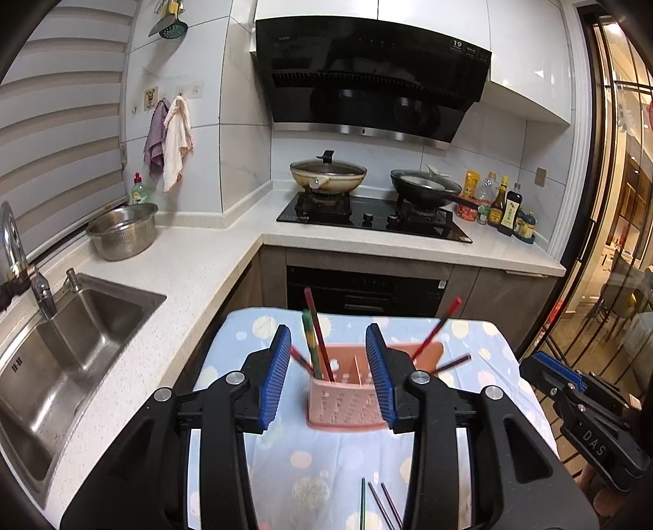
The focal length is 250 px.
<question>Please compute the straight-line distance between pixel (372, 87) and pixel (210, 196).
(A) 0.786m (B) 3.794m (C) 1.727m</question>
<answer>A</answer>
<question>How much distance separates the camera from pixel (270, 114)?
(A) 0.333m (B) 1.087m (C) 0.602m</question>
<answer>B</answer>
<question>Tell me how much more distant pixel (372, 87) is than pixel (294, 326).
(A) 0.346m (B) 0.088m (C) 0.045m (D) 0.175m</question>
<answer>A</answer>
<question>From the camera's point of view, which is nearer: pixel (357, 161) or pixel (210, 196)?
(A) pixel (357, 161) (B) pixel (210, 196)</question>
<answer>B</answer>
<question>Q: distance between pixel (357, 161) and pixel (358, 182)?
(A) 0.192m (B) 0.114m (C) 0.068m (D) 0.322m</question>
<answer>D</answer>
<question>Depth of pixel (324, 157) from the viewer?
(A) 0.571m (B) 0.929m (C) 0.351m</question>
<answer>B</answer>
